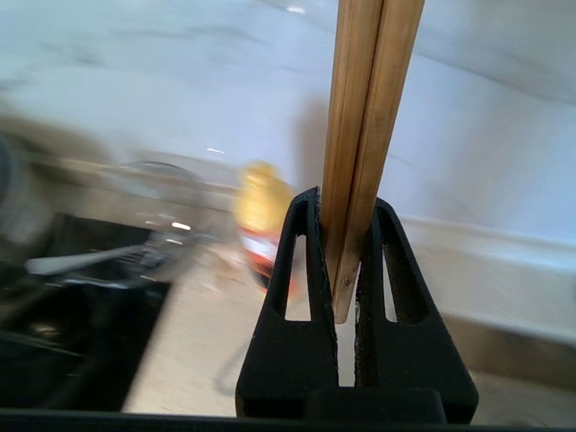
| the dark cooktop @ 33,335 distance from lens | 46 cm |
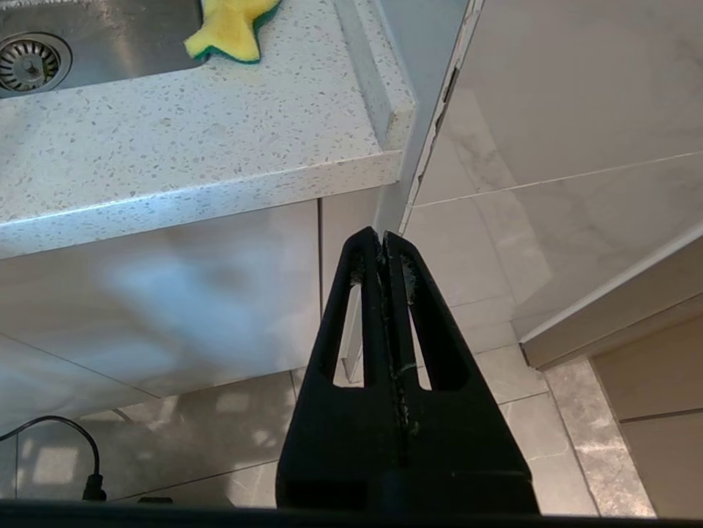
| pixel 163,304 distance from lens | 49 cm |
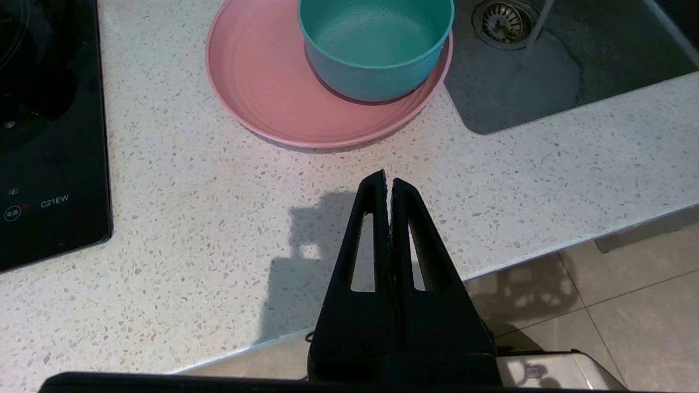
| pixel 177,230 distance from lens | 26 cm |
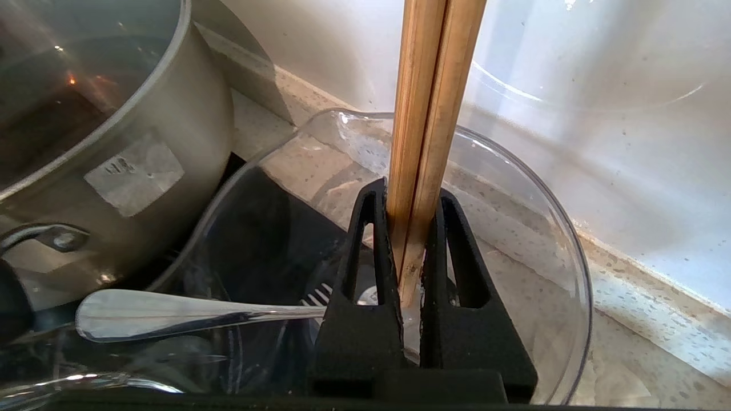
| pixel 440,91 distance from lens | 8 cm |
